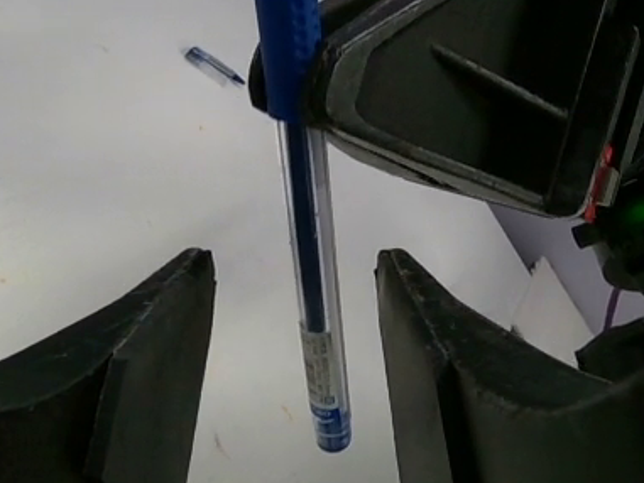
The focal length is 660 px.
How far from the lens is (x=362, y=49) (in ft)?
0.363

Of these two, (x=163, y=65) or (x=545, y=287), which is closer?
(x=163, y=65)

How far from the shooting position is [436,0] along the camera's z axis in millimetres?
124

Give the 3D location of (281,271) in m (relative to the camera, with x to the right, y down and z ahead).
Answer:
(-0.025, 0.018, 0.415)

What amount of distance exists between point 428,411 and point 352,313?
36.8 cm

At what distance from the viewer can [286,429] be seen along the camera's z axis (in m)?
0.363

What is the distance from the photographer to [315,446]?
0.374m

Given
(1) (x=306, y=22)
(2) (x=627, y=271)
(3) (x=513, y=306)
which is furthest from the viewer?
(3) (x=513, y=306)

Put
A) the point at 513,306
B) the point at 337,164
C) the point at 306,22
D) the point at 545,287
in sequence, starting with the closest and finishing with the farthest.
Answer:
the point at 306,22 → the point at 337,164 → the point at 513,306 → the point at 545,287

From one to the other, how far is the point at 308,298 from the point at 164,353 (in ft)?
0.105

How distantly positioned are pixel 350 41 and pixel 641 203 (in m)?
0.193

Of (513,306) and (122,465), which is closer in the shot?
(122,465)

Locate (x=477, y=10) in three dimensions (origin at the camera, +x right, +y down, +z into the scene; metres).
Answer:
(0.033, -0.048, 0.136)

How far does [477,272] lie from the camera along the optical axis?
0.650 m

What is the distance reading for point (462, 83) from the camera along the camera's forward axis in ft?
0.450

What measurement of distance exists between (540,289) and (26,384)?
732mm

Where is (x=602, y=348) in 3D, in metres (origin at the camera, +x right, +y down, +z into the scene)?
(0.208, 0.079, 0.496)

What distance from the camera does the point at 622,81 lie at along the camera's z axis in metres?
0.155

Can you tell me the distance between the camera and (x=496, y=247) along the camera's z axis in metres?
0.716

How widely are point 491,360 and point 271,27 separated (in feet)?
0.194

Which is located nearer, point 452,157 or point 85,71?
point 452,157

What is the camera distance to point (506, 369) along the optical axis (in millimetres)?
81

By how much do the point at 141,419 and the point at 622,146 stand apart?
130 millimetres
